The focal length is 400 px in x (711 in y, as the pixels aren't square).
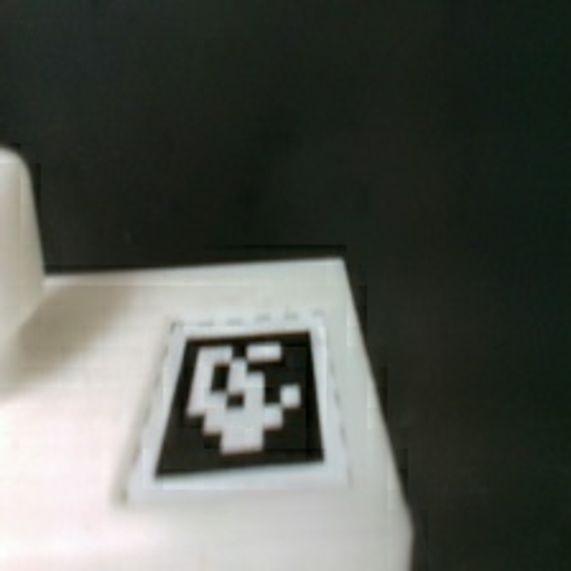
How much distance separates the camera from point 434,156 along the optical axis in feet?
0.424

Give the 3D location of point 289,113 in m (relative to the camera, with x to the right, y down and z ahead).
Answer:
(0.000, -0.029, 0.125)

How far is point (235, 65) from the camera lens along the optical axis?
0.397 feet

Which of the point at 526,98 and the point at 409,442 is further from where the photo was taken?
the point at 409,442

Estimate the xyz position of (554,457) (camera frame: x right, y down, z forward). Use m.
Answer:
(0.102, 0.038, 0.155)

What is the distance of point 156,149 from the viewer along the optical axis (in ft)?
0.412

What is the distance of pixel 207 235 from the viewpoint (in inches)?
5.19

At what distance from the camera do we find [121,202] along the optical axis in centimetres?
12.9

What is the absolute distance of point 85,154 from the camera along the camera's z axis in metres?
0.125

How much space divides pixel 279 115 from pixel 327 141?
1.6 centimetres

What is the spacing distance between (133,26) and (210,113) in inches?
1.00

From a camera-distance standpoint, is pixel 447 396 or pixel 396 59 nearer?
pixel 396 59

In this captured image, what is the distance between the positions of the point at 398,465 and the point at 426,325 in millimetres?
33

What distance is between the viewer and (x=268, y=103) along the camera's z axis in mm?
124

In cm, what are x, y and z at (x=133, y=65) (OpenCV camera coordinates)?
(-4.6, -3.6, 12.0)

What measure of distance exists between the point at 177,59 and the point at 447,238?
3.63 inches

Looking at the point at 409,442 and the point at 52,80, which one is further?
the point at 409,442

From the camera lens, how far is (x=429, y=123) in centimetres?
12.7

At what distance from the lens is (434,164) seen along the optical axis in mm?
130

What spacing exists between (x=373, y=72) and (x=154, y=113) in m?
0.067
